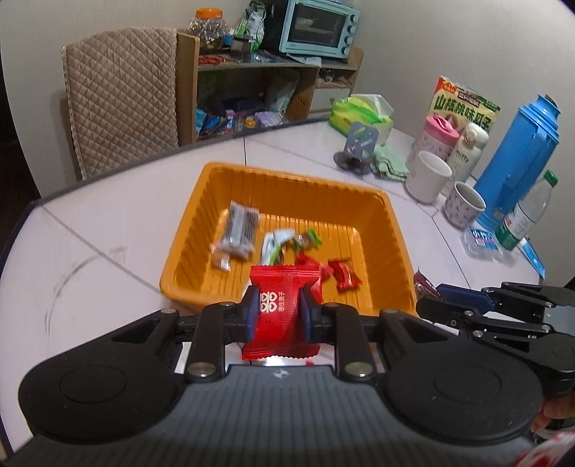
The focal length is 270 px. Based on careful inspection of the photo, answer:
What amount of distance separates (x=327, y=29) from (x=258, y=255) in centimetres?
123.5

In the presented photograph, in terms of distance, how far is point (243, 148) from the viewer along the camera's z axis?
1.723ft

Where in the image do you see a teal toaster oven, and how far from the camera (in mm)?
[316,28], 1001 mm

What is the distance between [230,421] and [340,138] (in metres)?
0.670

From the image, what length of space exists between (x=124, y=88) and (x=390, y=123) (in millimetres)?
886

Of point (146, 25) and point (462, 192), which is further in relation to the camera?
point (146, 25)

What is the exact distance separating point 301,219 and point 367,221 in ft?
0.335

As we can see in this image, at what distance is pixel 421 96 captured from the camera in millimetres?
1042

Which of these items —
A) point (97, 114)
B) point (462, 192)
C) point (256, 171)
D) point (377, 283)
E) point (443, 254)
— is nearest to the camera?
point (377, 283)

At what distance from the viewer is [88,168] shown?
0.828 meters

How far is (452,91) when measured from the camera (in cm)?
51.2

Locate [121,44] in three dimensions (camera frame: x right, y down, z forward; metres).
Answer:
(-0.548, -0.630, 0.637)

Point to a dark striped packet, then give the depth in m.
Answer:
(238, 230), 0.340 m

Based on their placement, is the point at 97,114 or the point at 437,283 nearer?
the point at 437,283

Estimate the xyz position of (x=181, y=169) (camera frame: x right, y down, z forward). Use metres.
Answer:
(-0.177, -0.103, 0.447)

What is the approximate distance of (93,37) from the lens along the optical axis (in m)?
0.552

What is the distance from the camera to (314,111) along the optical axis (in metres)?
1.238

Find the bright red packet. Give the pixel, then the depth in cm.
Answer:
(281, 309), 14.7 cm

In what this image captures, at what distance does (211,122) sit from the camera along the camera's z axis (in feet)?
3.284

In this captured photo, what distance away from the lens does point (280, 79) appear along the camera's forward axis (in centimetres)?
120.3
